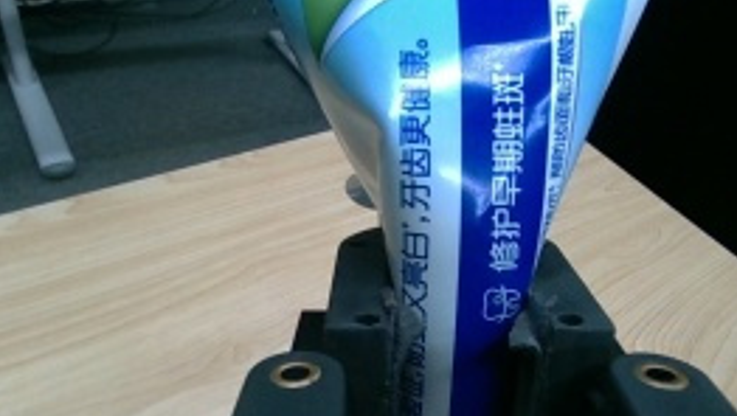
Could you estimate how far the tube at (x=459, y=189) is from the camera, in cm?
Somewhere near 7.5 cm.

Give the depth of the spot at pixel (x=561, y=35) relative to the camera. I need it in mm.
I'd say 72 mm.

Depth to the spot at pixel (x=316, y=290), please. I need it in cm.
Roughly 41.8 cm.

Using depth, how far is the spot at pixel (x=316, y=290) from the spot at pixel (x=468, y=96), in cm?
Just about 35.6 cm.

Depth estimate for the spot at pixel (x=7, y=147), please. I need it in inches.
About 55.5 in.

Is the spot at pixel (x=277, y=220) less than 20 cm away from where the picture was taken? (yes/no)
No.

